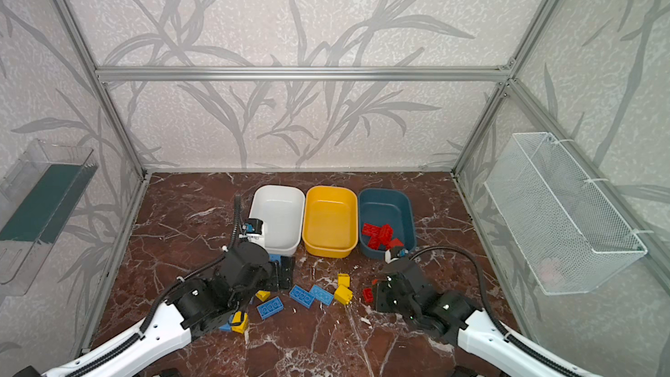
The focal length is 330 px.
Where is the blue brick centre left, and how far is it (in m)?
(300, 295), 0.907 m
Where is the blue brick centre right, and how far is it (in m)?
(317, 292), 0.930 m
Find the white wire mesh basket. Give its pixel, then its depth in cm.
(567, 232), 65.0 cm
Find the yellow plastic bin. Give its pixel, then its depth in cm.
(330, 215), 108.5 cm
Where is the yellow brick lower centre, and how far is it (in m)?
(343, 293), 0.903 m
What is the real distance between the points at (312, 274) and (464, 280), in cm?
43.6
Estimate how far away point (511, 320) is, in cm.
88.6
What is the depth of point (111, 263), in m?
1.045
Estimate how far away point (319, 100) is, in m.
1.055
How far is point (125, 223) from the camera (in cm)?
113.9
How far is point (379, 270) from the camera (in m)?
0.975
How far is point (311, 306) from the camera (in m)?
0.899
